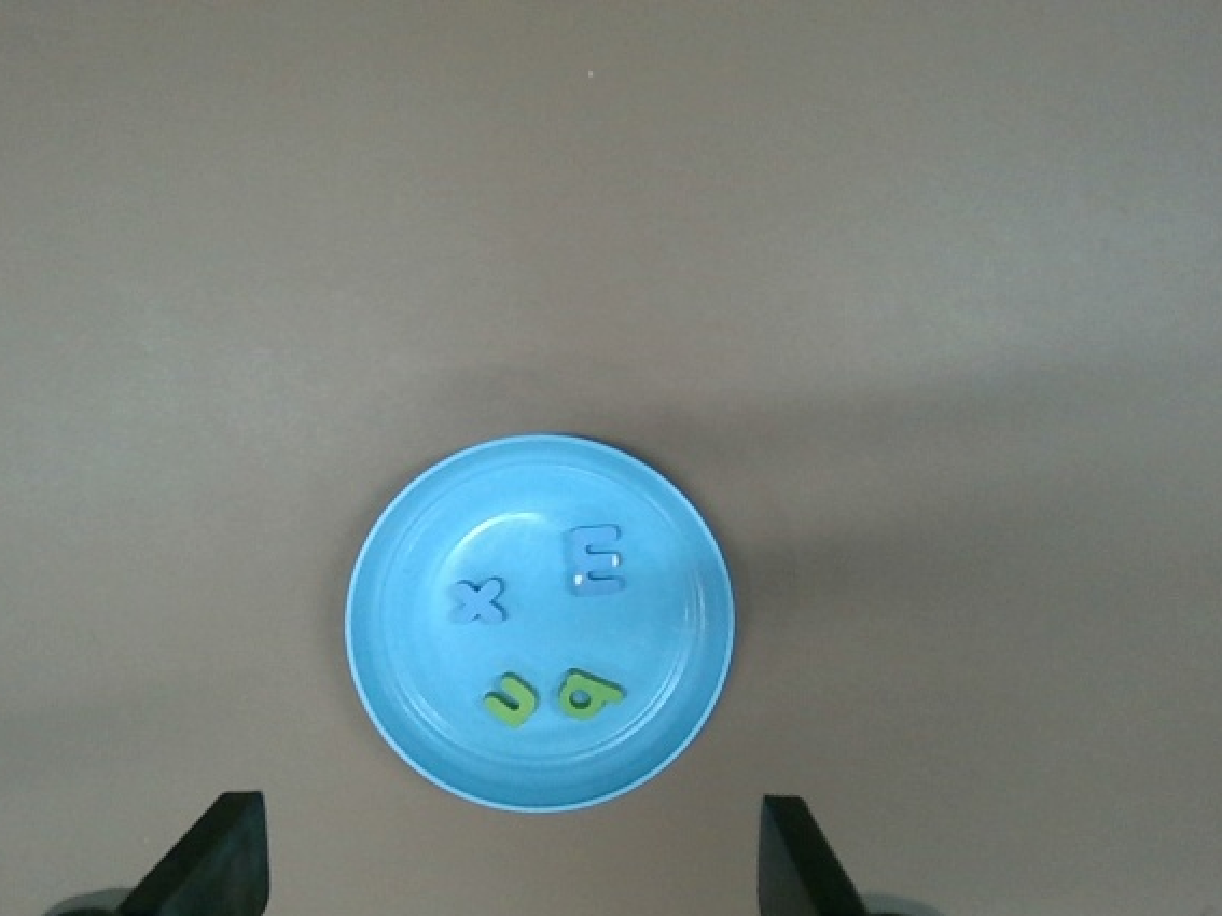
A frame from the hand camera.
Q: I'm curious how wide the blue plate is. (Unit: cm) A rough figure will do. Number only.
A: 20
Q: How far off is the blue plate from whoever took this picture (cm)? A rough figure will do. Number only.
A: 45
